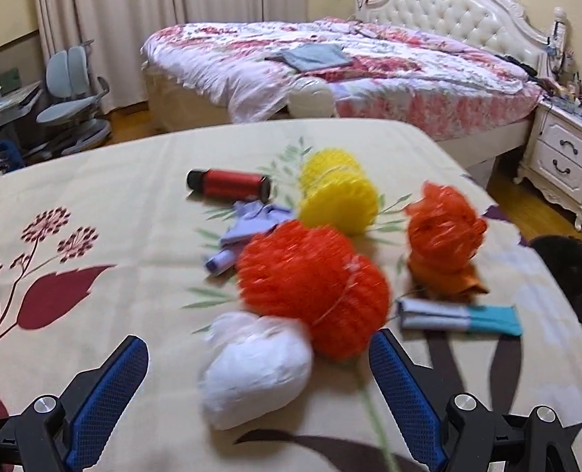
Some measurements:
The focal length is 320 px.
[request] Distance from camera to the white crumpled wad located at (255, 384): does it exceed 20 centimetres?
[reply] nope
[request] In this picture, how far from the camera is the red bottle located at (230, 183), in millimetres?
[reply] I'd estimate 249 millimetres.
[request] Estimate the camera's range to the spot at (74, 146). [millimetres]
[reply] I'd say 1804 millimetres.
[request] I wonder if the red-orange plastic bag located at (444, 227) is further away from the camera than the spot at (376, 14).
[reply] nope
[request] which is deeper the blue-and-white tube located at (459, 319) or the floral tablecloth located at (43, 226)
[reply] The floral tablecloth is farther.
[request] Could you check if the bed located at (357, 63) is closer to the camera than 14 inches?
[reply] nope
